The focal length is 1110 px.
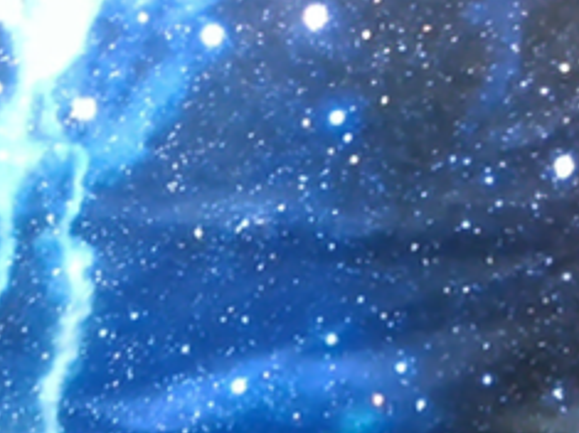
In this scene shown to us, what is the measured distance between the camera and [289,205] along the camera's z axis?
43.9cm

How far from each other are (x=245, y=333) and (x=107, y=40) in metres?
0.113

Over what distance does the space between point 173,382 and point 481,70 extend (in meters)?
0.154

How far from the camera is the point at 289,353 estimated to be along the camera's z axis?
17.38 inches

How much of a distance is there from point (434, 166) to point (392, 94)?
29 mm

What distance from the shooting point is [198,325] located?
0.435 metres

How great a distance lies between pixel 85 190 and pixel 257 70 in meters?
0.073

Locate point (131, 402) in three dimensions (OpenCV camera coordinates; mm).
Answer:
(-52, 64, 431)

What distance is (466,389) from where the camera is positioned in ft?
1.489

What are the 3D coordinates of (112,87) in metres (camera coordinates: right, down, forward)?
(-0.058, -0.045, 0.427)

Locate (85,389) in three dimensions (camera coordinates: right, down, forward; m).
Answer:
(-0.068, 0.060, 0.428)

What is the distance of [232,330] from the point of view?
1.436 ft

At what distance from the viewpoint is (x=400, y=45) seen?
1.451ft

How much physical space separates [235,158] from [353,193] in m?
0.044

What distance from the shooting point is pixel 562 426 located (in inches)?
18.17

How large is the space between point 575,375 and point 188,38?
18.4cm

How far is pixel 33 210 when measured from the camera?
42.3cm

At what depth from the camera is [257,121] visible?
1.430 feet

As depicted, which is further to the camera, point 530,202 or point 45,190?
point 530,202
